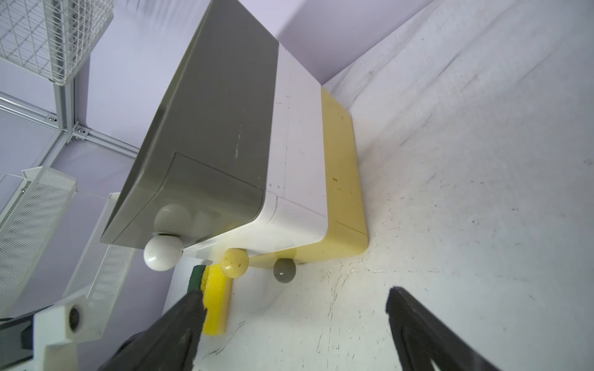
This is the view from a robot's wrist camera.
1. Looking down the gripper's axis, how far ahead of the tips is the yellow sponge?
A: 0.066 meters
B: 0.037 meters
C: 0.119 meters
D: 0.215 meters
D
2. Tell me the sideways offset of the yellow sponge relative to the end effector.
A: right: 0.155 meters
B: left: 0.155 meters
B
